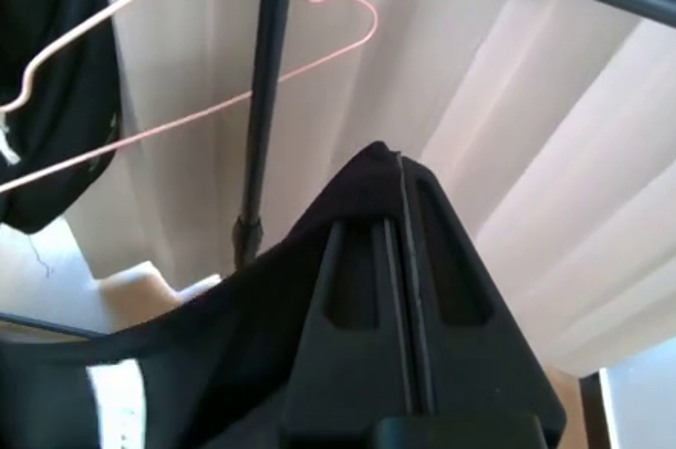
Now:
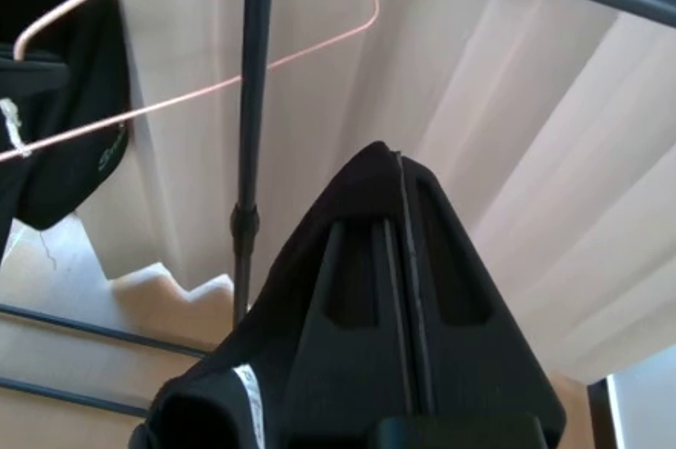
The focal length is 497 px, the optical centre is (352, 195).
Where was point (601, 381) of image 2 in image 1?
[594, 374]
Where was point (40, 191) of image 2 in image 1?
[28, 194]
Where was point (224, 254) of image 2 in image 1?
[216, 253]
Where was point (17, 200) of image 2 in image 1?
[5, 206]
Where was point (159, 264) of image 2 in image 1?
[148, 263]
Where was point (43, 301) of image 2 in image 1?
[28, 304]
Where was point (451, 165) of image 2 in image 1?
[454, 171]
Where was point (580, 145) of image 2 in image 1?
[589, 149]
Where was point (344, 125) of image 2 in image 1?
[345, 126]
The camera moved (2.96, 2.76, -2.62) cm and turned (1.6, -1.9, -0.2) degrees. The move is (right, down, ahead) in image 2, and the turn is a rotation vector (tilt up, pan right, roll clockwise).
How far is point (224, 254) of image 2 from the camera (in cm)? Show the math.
Match in image 1: (216, 253)
Lens distortion: small
With the camera's turn undone = (216, 253) rotated by (-1.6, 1.9, 0.2) degrees = (233, 266)
Disparity in y = 266 - 254 = 12 px
Pixels from centre = 266 - 195 = 71 px
Depth = (focal length * move down - pixels from centre * move ahead) / disparity = (497 * 2.76 - 71 * (-2.62)) / 12 = (1371.72 - (-186.02)) / 12 = 1557.74 / 12 = 129.8 cm
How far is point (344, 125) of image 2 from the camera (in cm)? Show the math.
Match in image 1: (345, 126)
Lens distortion: small
With the camera's turn undone = (345, 126) rotated by (-1.6, 1.9, 0.2) degrees = (362, 140)
Disparity in x = 362 - 344 = 18 px
Pixels from centre = 362 - 352 = 10 px
Depth = (focal length * move right - pixels from centre * move ahead) / disparity = (497 * 2.96 - 10 * (-2.62)) / 18 = (1471.12 - (-26.2)) / 18 = 1497.32 / 18 = 83.2 cm
